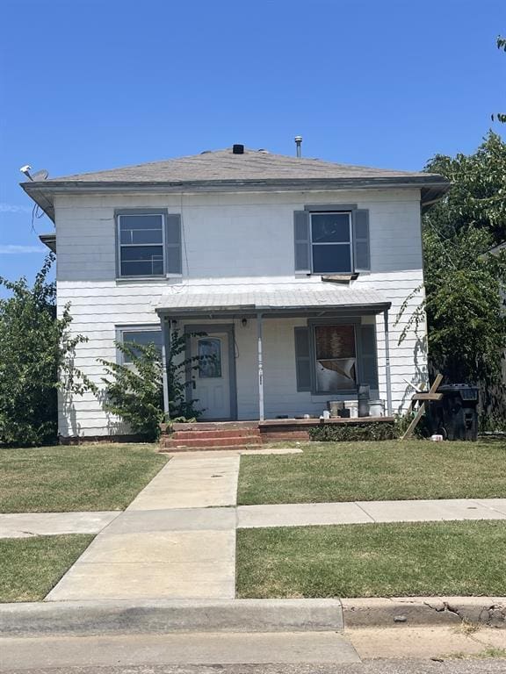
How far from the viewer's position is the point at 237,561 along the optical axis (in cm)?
589

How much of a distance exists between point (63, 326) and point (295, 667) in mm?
12384

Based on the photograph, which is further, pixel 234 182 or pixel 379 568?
pixel 234 182

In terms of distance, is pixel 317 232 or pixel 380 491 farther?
pixel 317 232

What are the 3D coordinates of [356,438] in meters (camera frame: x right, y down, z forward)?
(2.22, 2.18, 14.48)

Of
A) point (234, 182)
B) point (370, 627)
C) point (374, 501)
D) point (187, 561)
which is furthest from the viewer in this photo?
point (234, 182)

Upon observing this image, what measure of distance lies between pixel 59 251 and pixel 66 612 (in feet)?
38.7

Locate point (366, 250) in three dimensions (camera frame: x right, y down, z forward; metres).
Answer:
(2.71, -2.06, 16.02)

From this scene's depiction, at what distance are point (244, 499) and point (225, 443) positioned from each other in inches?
219

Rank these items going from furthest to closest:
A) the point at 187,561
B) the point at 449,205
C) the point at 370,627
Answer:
the point at 449,205, the point at 187,561, the point at 370,627

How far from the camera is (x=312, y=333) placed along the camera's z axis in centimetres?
1612

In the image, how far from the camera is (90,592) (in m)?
5.17

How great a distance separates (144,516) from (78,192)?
383 inches

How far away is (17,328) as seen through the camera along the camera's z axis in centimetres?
1527

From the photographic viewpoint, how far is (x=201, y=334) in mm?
16016

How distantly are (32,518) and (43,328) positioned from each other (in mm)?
8139

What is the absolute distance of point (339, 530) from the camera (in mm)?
6754

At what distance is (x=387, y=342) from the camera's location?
588 inches

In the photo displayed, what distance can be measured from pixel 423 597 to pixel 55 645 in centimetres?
261

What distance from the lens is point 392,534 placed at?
6.55m

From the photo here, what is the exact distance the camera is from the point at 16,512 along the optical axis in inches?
320

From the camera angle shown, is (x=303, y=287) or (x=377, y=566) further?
(x=303, y=287)

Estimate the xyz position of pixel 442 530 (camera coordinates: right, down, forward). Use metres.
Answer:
(1.88, 1.93, 6.70)
